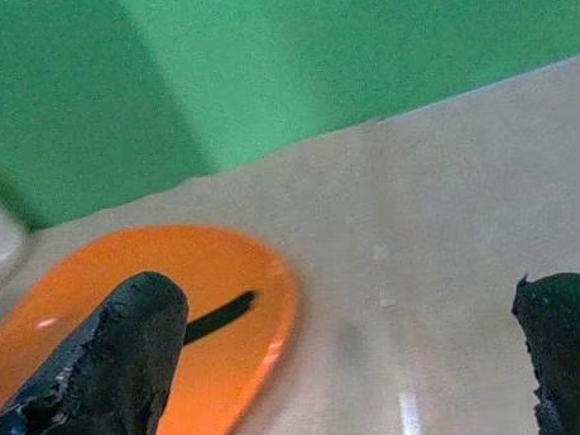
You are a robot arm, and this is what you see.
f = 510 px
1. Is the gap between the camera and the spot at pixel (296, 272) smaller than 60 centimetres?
Yes
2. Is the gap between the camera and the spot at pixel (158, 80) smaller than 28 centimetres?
No
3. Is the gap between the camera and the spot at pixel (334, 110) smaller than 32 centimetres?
No
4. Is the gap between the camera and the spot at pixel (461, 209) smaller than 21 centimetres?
No
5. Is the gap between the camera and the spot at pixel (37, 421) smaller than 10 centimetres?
Yes
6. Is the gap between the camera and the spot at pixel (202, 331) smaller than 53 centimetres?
Yes
